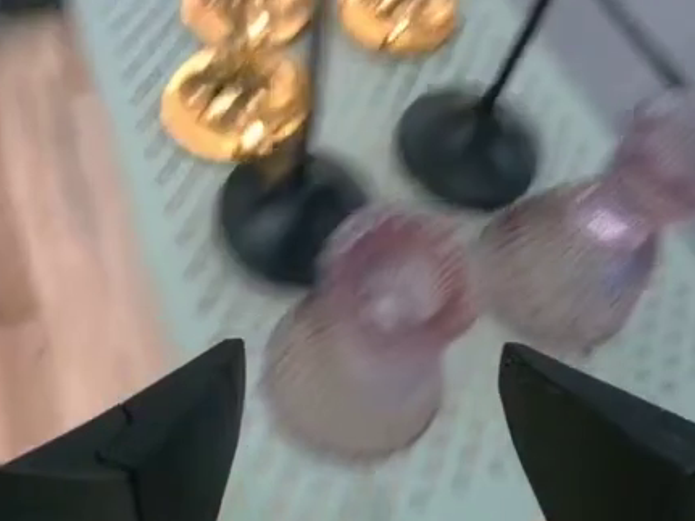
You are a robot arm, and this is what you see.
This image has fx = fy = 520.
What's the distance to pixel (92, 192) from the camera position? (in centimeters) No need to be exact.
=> approximately 39cm
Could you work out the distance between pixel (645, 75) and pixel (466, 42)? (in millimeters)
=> approximately 346mm
